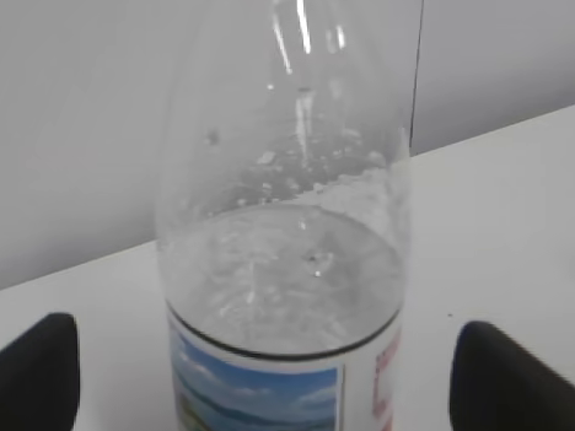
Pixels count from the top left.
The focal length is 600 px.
Guess how far the surface at (192, 329) is from the lens. In m, please.
0.139 m
how far behind the surface at (146, 396), depth-wise, is the surface at (63, 138), in m?
0.073 m
What's the 3D distance the surface at (192, 329) to the surface at (19, 102), in m?
0.251 m
distance from camera to the surface at (460, 260), in m?
0.386 m
